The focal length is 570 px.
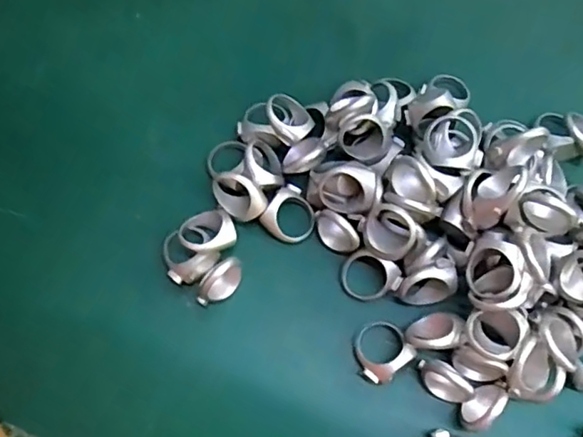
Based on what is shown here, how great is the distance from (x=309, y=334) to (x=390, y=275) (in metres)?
0.040

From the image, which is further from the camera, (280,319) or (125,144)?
(125,144)

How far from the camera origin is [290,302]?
0.232 meters

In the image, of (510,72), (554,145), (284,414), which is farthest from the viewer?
(510,72)

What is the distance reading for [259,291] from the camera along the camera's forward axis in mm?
231

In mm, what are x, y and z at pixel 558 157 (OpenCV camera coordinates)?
(115, -26, 247)

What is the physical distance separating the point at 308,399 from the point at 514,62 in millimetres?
191

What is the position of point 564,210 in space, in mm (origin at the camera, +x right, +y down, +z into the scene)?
(97, -3, 203)

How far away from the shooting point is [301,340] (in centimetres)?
22.9

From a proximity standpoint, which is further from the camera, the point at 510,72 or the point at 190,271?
the point at 510,72

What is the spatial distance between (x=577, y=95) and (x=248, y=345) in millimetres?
201

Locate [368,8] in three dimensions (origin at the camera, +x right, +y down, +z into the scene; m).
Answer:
(0.037, -0.102, 0.275)

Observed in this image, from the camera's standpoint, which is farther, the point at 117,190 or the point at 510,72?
the point at 510,72

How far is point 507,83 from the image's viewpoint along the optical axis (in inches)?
11.06

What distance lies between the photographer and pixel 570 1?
28.5cm

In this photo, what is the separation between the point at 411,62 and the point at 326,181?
0.089m

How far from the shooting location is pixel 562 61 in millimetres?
283

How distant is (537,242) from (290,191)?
0.321 feet

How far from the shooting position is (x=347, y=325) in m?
0.229

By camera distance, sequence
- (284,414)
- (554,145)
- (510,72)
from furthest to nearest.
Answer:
(510,72) > (554,145) > (284,414)

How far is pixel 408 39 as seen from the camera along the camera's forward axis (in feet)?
0.901

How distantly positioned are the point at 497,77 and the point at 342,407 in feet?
0.575

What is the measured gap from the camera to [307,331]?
230 mm
